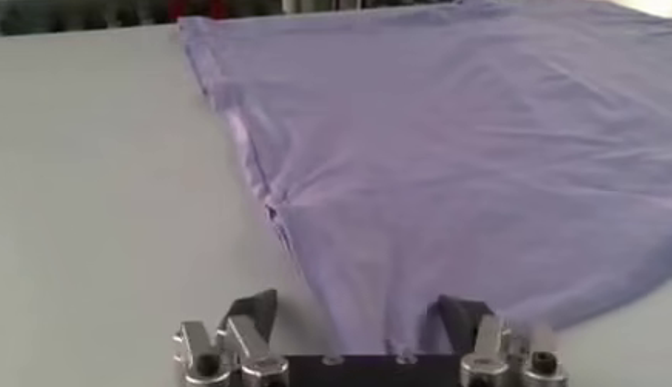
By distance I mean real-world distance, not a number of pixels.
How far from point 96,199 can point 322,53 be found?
25.5 cm

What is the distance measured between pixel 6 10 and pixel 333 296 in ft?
3.726

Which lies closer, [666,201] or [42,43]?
[666,201]

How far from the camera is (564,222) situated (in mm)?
295

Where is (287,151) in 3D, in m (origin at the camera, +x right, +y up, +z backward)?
(-0.032, 0.027, -0.335)

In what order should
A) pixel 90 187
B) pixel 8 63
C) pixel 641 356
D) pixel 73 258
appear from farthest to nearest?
pixel 8 63, pixel 90 187, pixel 73 258, pixel 641 356

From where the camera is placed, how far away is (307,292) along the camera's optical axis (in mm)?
265

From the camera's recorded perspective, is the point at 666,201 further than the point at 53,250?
Yes

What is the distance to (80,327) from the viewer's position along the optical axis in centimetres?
22.3

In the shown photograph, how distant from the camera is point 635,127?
39.3 cm

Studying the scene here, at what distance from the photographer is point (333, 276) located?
0.865ft

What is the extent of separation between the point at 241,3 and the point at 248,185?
1.003m

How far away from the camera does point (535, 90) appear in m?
0.439

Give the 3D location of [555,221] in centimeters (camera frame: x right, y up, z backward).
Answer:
(12.7, -1.6, -29.5)

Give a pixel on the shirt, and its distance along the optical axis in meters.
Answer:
(529, 128), 0.386 meters

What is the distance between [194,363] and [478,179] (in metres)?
0.223

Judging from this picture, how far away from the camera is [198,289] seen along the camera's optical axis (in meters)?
0.245

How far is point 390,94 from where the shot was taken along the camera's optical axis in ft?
1.350
